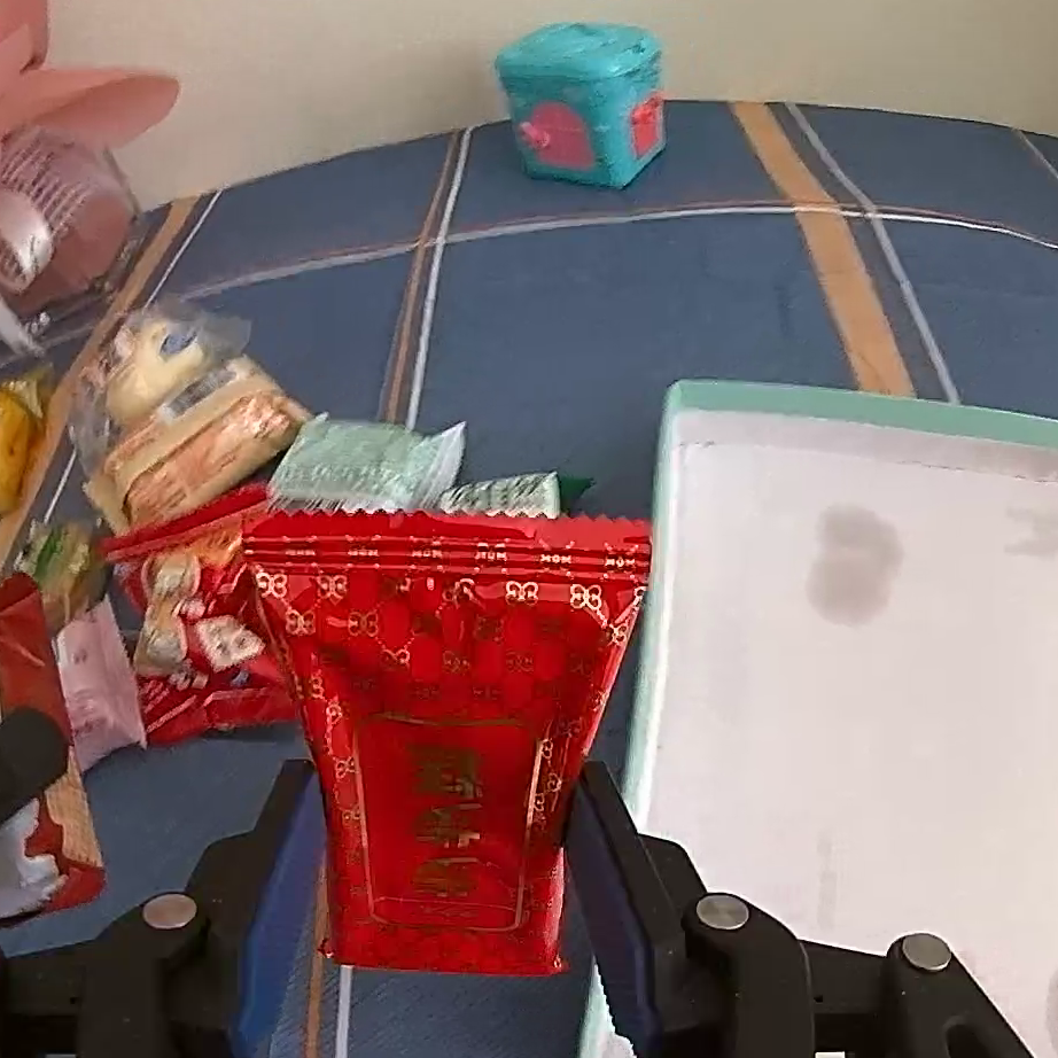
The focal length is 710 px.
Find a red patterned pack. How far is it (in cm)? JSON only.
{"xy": [203, 666], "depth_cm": 22.3}
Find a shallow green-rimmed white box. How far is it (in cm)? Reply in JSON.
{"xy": [987, 682], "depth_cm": 17.7}
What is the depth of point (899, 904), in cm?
15.7
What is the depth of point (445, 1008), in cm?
18.2
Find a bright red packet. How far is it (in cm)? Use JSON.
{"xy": [452, 655], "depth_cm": 10.0}
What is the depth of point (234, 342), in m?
0.311
